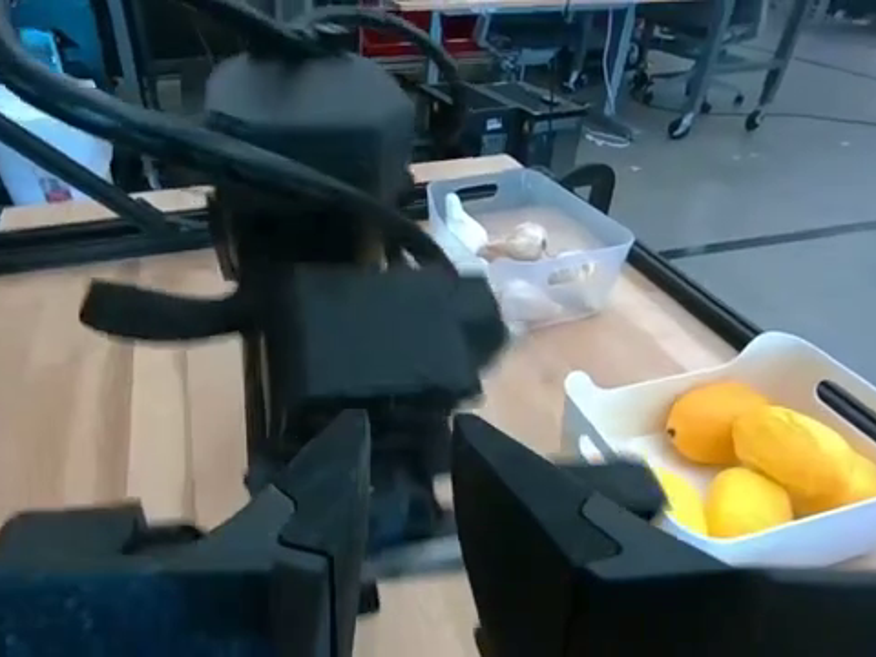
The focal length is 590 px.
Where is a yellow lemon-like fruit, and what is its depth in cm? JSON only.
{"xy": [791, 448], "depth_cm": 34.8}
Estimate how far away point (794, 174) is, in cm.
300.5
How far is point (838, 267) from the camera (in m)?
2.28
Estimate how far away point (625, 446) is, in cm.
43.5
